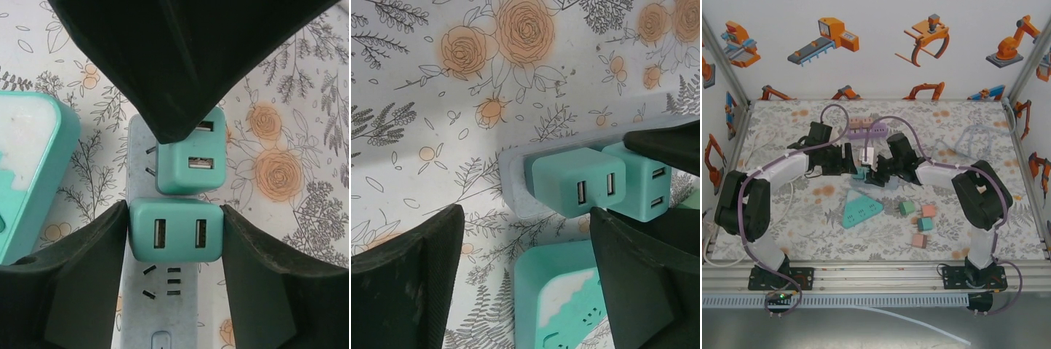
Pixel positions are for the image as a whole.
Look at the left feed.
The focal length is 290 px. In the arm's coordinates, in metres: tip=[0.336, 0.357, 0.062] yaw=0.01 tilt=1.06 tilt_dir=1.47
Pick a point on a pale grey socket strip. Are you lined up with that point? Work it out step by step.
Pale grey socket strip: pixel (166, 305)
Spot straight below the gripper: (172, 210)
Offset right in the image ≈ 0.000 m
Offset up in the image ≈ -0.050 m
Image right, in the arm's axes = (cos(yaw), sin(yaw)) = (cos(0.01), sin(0.01)) = (1.000, 0.010)
Image up, in the arm's axes = (-sin(yaw), cos(yaw)) = (-0.010, 1.000)
Move = offset right * image right + offset up * image up = 0.000 * (1.000, 0.010) + (-0.050) * (-0.010, 1.000) = (0.001, -0.050) m
Goal = tip + move = (0.336, 0.357) + (0.001, -0.050) = (0.337, 0.307) m
Distance to move = sqrt(0.001^2 + (-0.050)^2) = 0.050 m
Lined up (within 0.02 m)? 0.050 >= 0.02, so no
